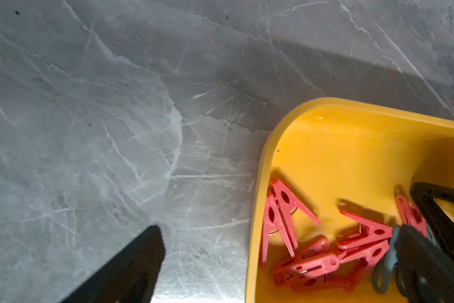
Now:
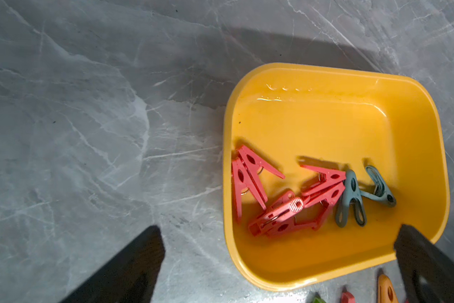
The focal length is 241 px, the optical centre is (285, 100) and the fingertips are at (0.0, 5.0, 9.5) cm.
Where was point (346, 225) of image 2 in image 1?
[386, 293]
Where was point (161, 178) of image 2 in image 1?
[187, 201]
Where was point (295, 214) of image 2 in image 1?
[328, 272]
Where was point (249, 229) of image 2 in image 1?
[273, 277]
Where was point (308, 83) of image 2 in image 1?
[365, 121]
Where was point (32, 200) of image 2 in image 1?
[58, 204]
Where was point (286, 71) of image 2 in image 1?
[343, 108]
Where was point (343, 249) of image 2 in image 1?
out of view
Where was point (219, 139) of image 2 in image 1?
[253, 166]
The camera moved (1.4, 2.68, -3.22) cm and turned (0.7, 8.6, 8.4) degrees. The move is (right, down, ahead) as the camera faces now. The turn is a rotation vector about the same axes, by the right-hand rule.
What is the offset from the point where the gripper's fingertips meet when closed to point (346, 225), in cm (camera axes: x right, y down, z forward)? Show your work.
In image 1: (386, 293)
Lens distortion: small
Corrected for the turn = (386, 293) rotated by (-0.7, -8.6, -8.4) degrees = (372, 273)
Parallax in y = 273 - 225 = 48 px
Pixels from centre = 273 - 100 = 173 px
Depth = (focal length * move down - pixels from centre * move ahead) / parallax = (241 * 2.68 - 173 * (-3.22)) / 48 = (645.88 - (-557.06)) / 48 = 1202.94 / 48 = 25.1 cm
Right of the camera ~ 6.3 cm
Down from the camera ~ 12.2 cm
Offset = (right, down, depth) - fingertips = (6.3, 12.2, 25.1) - (0.0, 5.0, 9.5) = (6.3, 7.2, 15.6) cm
Is that point where the fingertips would close? no
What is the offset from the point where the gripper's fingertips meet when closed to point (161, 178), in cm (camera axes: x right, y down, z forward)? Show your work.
In image 1: (187, 201)
Lens distortion: small
Corrected for the turn = (187, 201) rotated by (-0.7, -8.6, -8.4) degrees = (159, 229)
Parallax in y = 229 - 178 = 51 px
Pixels from centre = 229 - 100 = 129 px
Depth = (focal length * move down - pixels from centre * move ahead) / parallax = (241 * 2.68 - 129 * (-3.22)) / 51 = (645.88 - (-415.38)) / 51 = 1061.26 / 51 = 20.8 cm
Right of the camera ~ -10.6 cm
Down from the camera ~ 6.3 cm
Offset = (right, down, depth) - fingertips = (-10.6, 6.3, 20.8) - (0.0, 5.0, 9.5) = (-10.6, 1.3, 11.3) cm
Is that point where the fingertips would close? no
